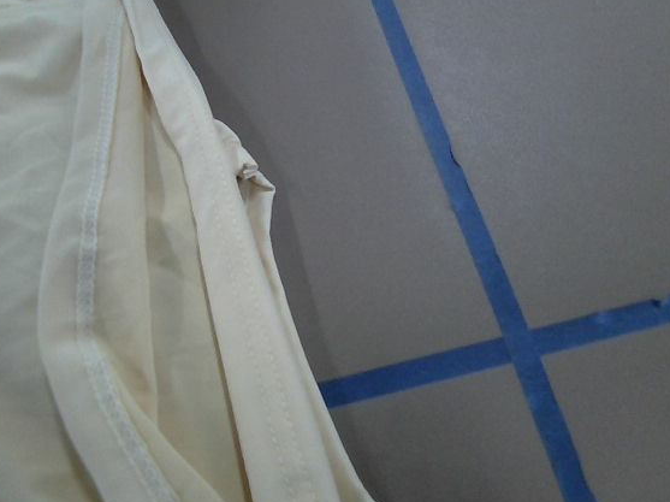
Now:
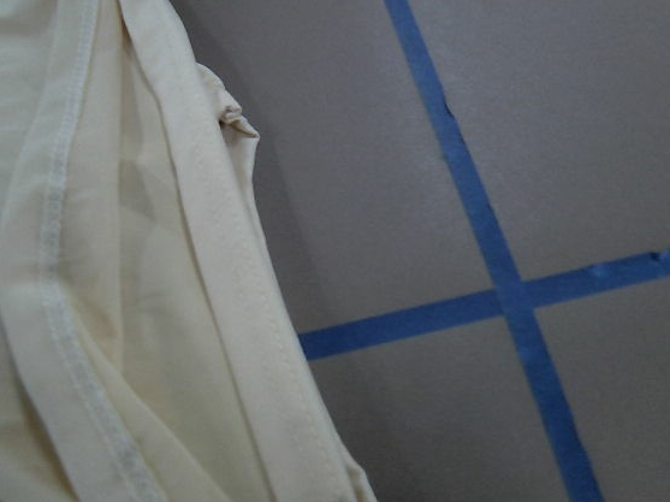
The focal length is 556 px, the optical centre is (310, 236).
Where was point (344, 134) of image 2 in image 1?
[356, 185]
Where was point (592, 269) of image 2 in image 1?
[596, 316]
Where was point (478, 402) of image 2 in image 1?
[489, 448]
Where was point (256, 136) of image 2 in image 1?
[272, 189]
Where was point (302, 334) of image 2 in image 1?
[322, 382]
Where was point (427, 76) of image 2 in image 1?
[434, 125]
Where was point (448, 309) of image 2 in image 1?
[459, 357]
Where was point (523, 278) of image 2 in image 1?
[530, 326]
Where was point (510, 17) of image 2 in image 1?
[513, 64]
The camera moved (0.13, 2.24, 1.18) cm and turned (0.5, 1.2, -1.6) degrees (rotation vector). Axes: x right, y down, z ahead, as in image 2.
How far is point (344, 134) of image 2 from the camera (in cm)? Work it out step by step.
Same point in image 1: (356, 185)
Lens distortion: small
Without the rotation = (356, 185) rotated by (-0.5, -1.2, 1.6) degrees = (346, 191)
Disparity in y = 191 − 134 = 57 px
Pixels from centre = 191 − 236 = -45 px
Depth = (focal length × move down − pixels from centre × move ahead) ÷ disparity = (556 × 2.24 − (-45) × 1.18) ÷ 57 = (1245.44 − (-53.1)) ÷ 57 = 1298.54 ÷ 57 = 22.8 cm
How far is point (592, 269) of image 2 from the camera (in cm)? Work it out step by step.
Same point in image 1: (596, 316)
Lens distortion: small
Without the rotation = (596, 316) rotated by (-0.5, -1.2, 1.6) degrees = (579, 328)
Disparity in y = 328 − 269 = 59 px
Pixels from centre = 328 − 236 = 92 px
Depth = (focal length × move down − pixels from centre × move ahead) ÷ disparity = (556 × 2.24 − 92 × 1.18) ÷ 59 = (1245.44 − 108.56) ÷ 59 = 1136.88 ÷ 59 = 19.3 cm
